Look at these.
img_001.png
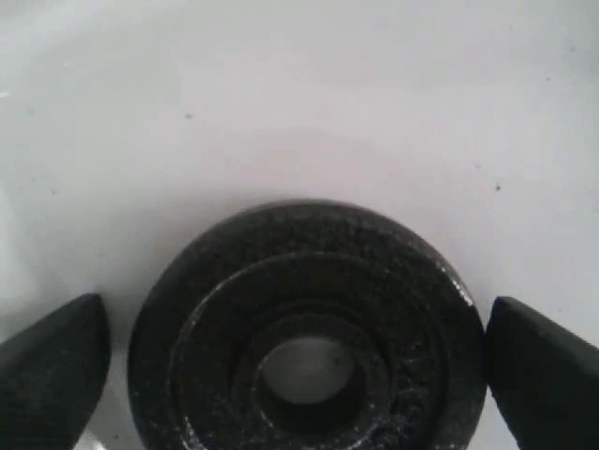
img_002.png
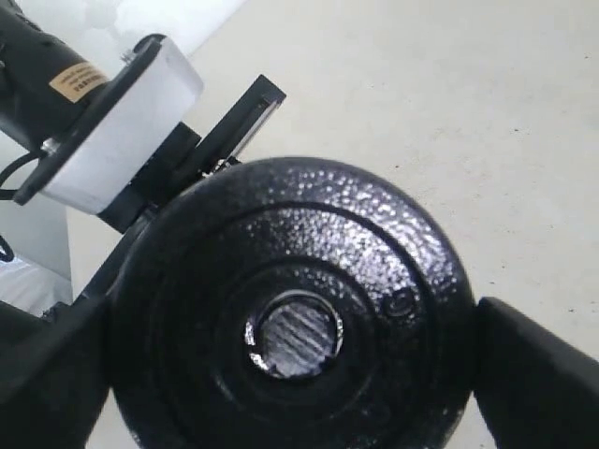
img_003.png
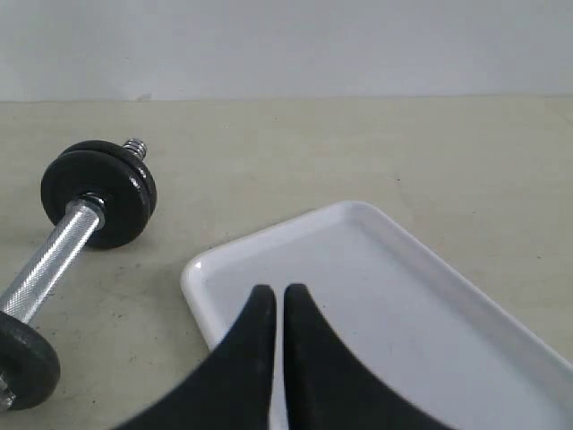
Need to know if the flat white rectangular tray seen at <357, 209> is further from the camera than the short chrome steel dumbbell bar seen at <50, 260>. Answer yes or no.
yes
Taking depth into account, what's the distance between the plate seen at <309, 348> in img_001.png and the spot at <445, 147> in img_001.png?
Around 63 mm.
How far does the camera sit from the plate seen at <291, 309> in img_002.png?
I'd estimate 99 mm.
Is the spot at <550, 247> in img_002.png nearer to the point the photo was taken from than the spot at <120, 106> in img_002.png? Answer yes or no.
no
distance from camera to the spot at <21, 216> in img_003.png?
435 mm, roughly.
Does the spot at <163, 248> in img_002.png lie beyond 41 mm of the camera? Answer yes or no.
yes
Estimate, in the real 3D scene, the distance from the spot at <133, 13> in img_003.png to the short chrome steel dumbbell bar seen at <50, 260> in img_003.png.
About 404 mm.
